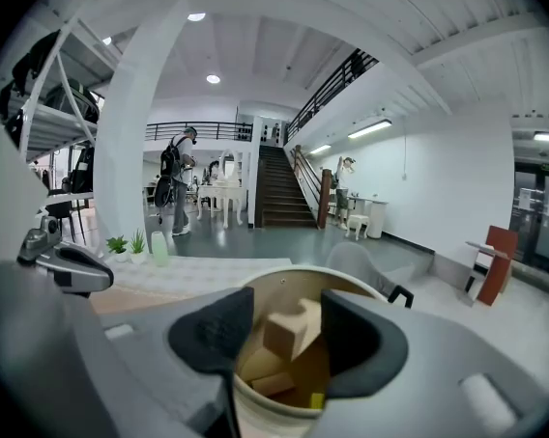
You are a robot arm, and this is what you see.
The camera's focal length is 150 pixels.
Are the camera and the surface at (x=370, y=122) separated by more than 1.6m? Reply YES or NO. -> YES
The surface at (x=206, y=226) vs the surface at (x=303, y=177): is the first one nearer the camera? Reply YES or NO. -> YES
What's the distance from my viewpoint to the surface at (x=320, y=196)? Roughly is fine. -> 3.0m
Camera distance of the surface at (x=413, y=195)? Roughly is fine. -> 1.9m
Please determine how far apart the surface at (x=174, y=275) and the surface at (x=206, y=226) are. Roughly is fine. -> 2.6m
Distance of the surface at (x=292, y=221) from the lens? Roughly is fine. -> 3.1m
